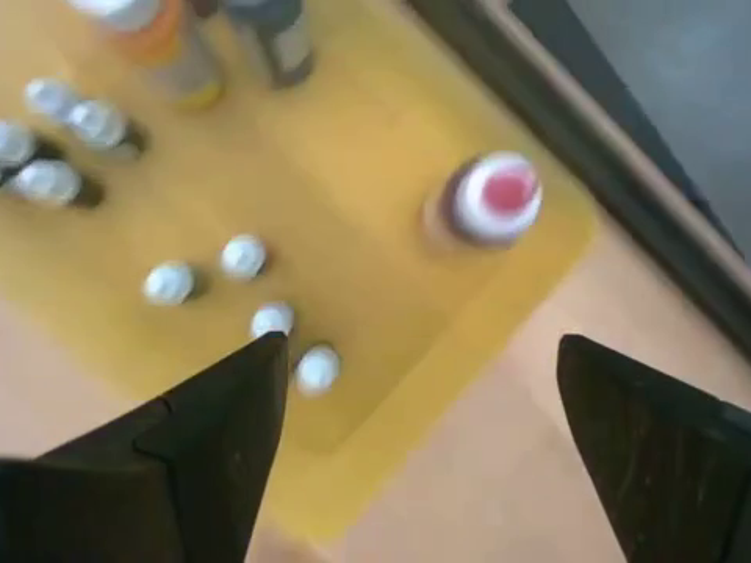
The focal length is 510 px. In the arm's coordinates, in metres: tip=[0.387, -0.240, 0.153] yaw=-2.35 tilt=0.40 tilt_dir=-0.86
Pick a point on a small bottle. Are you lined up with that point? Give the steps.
Small bottle: pixel (268, 53)
Spot straight below the gripper: (393, 330)
Offset right in the image ≈ -0.056 m
Offset up in the image ≈ 0.119 m
Image right, in the arm's axes = (cos(yaw), sin(yaw)) = (cos(-2.35), sin(-2.35)) = (-0.703, -0.711)
Image up, in the arm's axes = (-sin(yaw), cos(yaw)) = (0.711, -0.703)
Move = offset right * image right + offset up * image up = -0.056 * (-0.703, -0.711) + 0.119 * (0.711, -0.703) = (0.124, -0.044) m
Goal = tip + move = (0.387, -0.240) + (0.124, -0.044) = (0.511, -0.284) m
Length of the move = sqrt(0.124^2 + (-0.044)^2) = 0.132 m
Lined up (within 0.02 m)? 0.132 >= 0.02, so no
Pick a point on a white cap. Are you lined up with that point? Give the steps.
White cap: pixel (168, 286)
Spot straight below the gripper: (393, 330)
Offset right in the image ≈ -0.101 m
Offset up in the image ≈ 0.021 m
Image right, in the arm's axes = (cos(yaw), sin(yaw)) = (cos(-2.35), sin(-2.35)) = (-0.703, -0.711)
Image up, in the arm's axes = (-sin(yaw), cos(yaw)) = (0.711, -0.703)
Move = offset right * image right + offset up * image up = -0.101 * (-0.703, -0.711) + 0.021 * (0.711, -0.703) = (0.086, 0.057) m
Goal = tip + move = (0.387, -0.240) + (0.086, 0.057) = (0.473, -0.183) m
Length of the move = sqrt(0.086^2 + 0.057^2) = 0.103 m
Lined up (within 0.02 m)? 0.103 >= 0.02, so no
